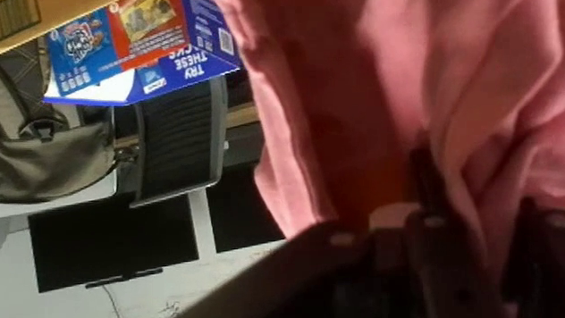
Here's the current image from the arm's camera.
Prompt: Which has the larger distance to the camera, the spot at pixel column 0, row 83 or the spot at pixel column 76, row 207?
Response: the spot at pixel column 76, row 207

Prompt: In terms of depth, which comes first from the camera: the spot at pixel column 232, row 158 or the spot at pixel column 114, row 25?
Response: the spot at pixel column 114, row 25

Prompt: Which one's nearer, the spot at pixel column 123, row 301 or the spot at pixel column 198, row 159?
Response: the spot at pixel column 198, row 159

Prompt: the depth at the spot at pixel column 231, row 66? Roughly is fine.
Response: 1.0m

